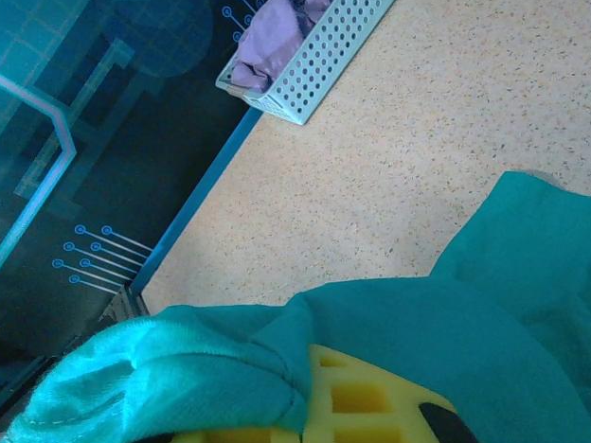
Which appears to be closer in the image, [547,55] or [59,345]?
[547,55]

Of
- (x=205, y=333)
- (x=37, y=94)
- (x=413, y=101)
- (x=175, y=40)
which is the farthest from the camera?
(x=175, y=40)

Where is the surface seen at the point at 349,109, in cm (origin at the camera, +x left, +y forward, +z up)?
(-7.4, 51.3, 15.5)

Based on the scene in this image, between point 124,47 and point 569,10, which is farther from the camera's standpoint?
point 124,47

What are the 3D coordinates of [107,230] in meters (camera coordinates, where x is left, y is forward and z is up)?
(0.346, 0.679, -0.017)

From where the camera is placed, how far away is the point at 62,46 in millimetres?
548

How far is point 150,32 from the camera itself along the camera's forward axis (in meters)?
0.599

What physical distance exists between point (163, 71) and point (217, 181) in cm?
20.7

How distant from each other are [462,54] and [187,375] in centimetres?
47.3

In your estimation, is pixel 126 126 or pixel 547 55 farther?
pixel 126 126

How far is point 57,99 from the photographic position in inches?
22.35

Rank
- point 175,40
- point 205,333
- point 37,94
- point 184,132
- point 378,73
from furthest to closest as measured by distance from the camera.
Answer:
point 184,132 → point 175,40 → point 37,94 → point 378,73 → point 205,333

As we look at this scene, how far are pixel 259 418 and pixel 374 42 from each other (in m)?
0.582

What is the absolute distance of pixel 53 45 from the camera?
54.2 cm

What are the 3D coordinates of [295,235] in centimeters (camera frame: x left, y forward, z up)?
(0.0, 47.2, -1.7)

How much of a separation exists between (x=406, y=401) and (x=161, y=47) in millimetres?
684

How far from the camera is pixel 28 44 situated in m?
0.527

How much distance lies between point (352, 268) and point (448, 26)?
1.068ft

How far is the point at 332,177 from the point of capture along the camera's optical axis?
47.4 centimetres

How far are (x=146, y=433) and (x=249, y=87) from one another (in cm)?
57.7

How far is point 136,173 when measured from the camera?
0.670m

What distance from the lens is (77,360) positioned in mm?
74

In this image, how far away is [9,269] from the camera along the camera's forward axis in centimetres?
61.7
